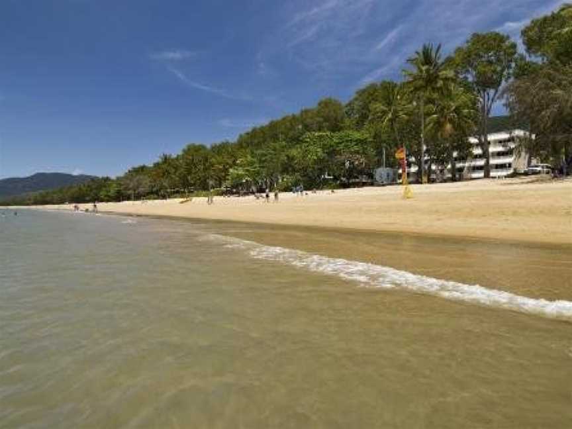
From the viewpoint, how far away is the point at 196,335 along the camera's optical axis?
7.14 m

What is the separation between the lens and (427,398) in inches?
190

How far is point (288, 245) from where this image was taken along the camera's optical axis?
808 inches

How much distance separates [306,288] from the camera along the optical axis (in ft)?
35.0

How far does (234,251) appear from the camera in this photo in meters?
18.6

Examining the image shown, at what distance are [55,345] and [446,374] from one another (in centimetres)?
509

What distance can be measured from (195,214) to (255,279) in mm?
48648

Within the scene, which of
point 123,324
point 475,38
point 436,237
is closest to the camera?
point 123,324

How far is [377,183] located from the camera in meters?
74.8

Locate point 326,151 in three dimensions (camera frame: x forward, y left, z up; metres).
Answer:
(77.81, -6.37, 10.06)

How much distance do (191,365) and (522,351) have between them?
13.6ft

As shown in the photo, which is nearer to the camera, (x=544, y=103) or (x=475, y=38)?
(x=544, y=103)

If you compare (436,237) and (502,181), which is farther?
(502,181)

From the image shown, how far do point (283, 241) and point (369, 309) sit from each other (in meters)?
13.9

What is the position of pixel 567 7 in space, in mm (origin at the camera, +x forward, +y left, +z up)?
(41219, -23741, 17436)

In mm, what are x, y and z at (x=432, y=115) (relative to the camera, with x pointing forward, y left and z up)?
(61250, -18365, 12395)

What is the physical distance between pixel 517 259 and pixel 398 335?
903 centimetres

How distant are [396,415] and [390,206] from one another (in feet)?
98.4

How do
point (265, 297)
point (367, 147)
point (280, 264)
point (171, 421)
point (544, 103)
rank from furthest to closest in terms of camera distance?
point (367, 147)
point (544, 103)
point (280, 264)
point (265, 297)
point (171, 421)

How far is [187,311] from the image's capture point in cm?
865

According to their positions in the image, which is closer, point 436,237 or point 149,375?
point 149,375

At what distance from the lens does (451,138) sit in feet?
221

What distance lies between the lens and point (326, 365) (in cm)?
580
